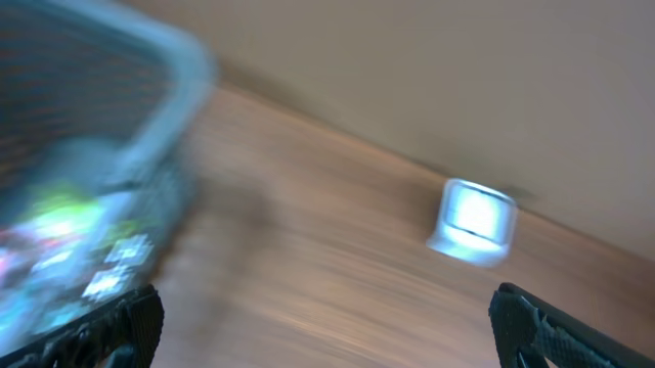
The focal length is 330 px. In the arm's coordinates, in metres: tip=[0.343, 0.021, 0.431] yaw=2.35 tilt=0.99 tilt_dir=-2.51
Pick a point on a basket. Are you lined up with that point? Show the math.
Basket: at (107, 76)
Going straight down, the gripper lands at: (254, 356)
Error right in the picture ≈ -0.222 m
Error up in the picture ≈ 0.297 m
Picture right, in the arm's axes = (cos(yaw), sin(yaw)) = (cos(2.35), sin(2.35)) = (-0.703, 0.711)
Picture up, in the arm's axes = (-sin(yaw), cos(yaw)) = (-0.711, -0.703)
Move = error right · picture right + error up · picture up = -0.222 · (-0.703, 0.711) + 0.297 · (-0.711, -0.703) = (-0.055, -0.367) m
Goal = tip + move = (0.343, 0.021) + (-0.055, -0.367) = (0.288, -0.346) m
Length of the move = √((-0.055)² + (-0.367)²) = 0.371 m
Lined up (within 0.02 m)? 0.371 ≥ 0.02, so no
